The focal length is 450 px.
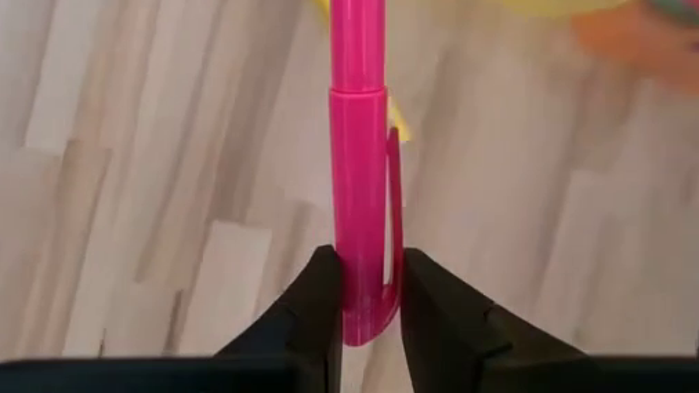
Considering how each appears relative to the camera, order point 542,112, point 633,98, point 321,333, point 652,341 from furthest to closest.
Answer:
point 652,341 → point 633,98 → point 542,112 → point 321,333

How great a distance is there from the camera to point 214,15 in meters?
0.286

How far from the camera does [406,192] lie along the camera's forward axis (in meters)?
0.337

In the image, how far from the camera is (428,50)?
332 millimetres

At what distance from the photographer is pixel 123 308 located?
284 mm

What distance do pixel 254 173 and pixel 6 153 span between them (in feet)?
0.486

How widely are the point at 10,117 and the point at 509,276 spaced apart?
369 millimetres

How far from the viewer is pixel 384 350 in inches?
13.49

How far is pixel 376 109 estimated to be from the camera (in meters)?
0.085

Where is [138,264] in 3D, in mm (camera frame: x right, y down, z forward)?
(-137, 44, 284)

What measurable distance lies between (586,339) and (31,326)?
43.1cm

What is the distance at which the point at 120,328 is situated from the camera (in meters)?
0.284

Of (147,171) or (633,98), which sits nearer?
(147,171)

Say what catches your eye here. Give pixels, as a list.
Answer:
- clip (395,218)

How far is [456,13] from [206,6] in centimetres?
18.1

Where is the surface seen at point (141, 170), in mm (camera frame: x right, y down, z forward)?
(-133, -17, 280)

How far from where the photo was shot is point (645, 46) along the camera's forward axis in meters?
0.385

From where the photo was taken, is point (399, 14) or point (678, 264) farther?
point (678, 264)
